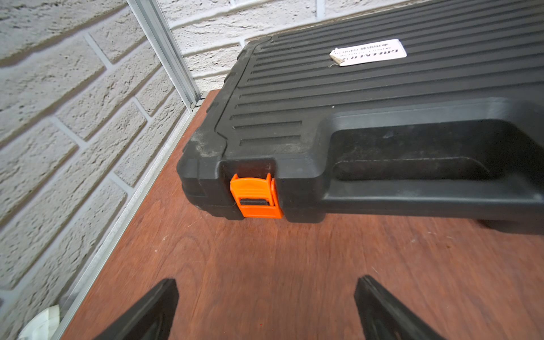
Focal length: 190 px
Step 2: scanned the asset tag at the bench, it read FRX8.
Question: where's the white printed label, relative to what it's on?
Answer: The white label is on the ribbed lid of the black case.

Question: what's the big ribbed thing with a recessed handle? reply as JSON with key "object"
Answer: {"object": "black plastic tool case"}

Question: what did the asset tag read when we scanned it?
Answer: FRX8

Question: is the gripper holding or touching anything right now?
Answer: No, nothing

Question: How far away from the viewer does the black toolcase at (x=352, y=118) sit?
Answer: 0.142 metres

